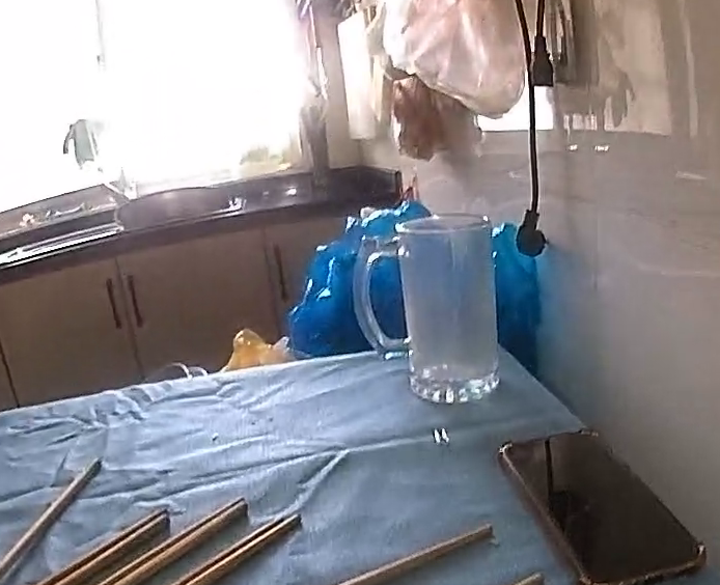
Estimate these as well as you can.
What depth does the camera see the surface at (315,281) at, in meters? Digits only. 0.966
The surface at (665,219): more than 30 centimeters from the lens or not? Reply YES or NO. YES
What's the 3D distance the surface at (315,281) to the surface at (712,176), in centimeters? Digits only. 62.8
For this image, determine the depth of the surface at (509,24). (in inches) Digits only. 28.1
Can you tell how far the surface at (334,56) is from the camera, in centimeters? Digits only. 184.6
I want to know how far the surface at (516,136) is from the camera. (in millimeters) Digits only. 813
